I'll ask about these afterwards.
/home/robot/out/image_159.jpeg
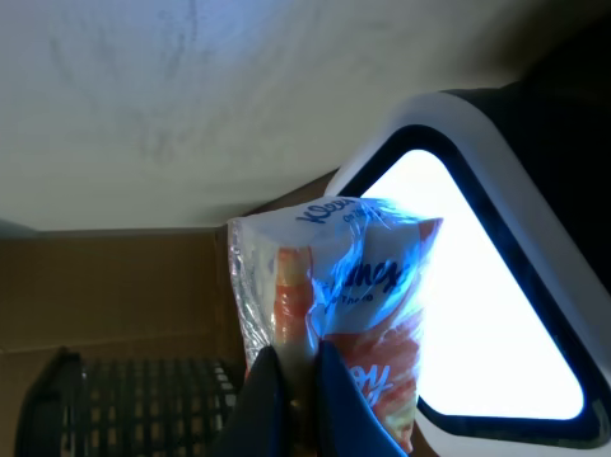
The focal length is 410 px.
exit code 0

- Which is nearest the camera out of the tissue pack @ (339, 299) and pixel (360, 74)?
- the tissue pack @ (339, 299)
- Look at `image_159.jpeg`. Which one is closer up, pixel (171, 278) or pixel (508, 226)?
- pixel (508, 226)
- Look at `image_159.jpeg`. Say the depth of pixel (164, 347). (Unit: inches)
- roughly 31.3 inches
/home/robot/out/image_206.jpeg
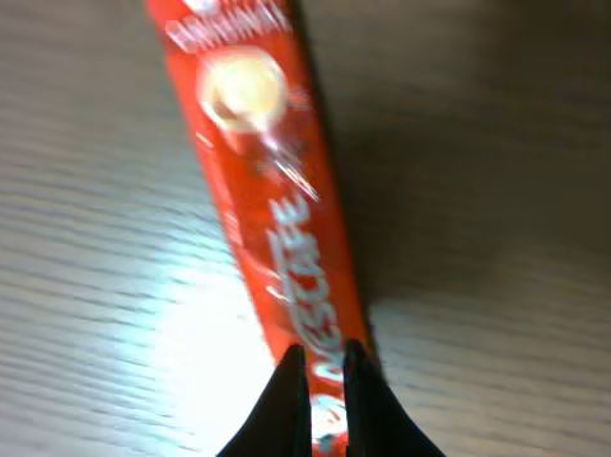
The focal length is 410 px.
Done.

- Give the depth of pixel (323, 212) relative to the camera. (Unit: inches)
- roughly 3.9 inches
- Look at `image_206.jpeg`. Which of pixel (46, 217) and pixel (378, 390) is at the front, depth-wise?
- pixel (378, 390)
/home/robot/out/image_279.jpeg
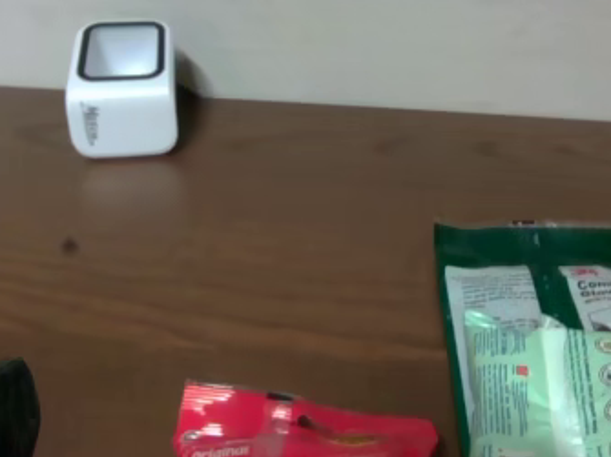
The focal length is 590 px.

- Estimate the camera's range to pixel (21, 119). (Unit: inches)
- roughly 22.7 inches
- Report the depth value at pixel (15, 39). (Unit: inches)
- roughly 24.1 inches
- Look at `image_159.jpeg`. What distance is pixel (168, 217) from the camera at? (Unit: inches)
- roughly 26.2 inches
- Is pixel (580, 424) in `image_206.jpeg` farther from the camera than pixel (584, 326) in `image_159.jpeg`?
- yes
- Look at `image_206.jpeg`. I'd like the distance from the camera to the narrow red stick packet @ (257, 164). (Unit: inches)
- roughly 3.9 inches
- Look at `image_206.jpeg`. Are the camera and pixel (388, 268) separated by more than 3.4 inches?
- yes
